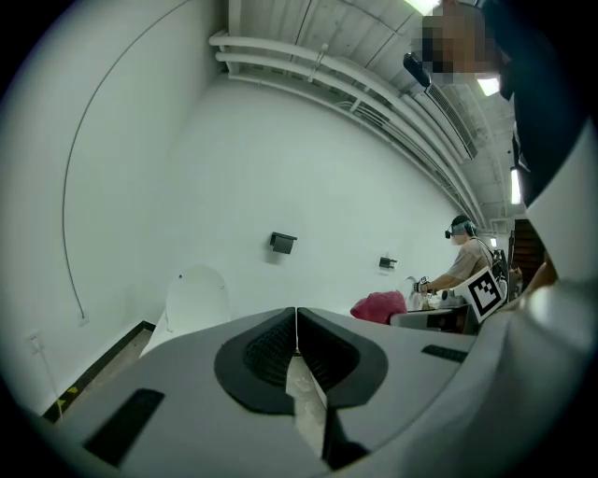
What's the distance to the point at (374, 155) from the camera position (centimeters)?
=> 128 cm
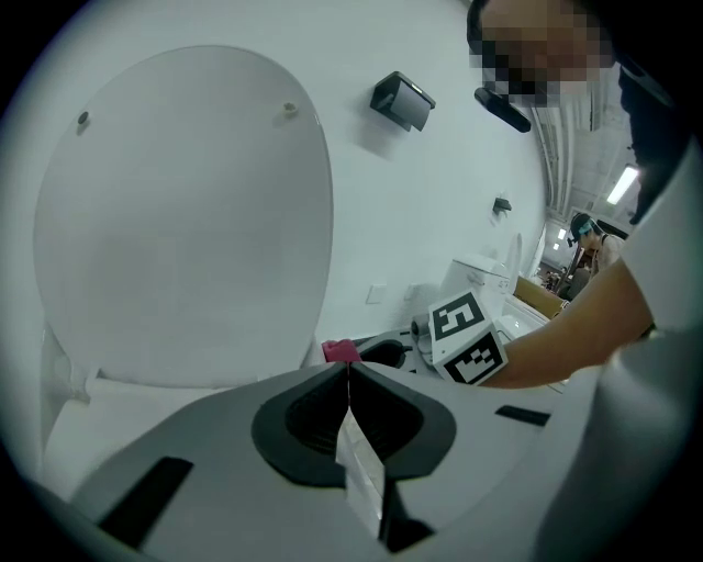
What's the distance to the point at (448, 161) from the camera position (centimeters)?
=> 56 cm
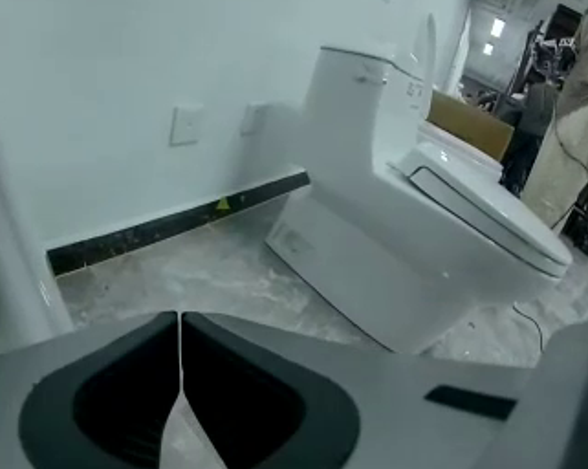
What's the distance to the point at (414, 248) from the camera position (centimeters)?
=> 62 cm
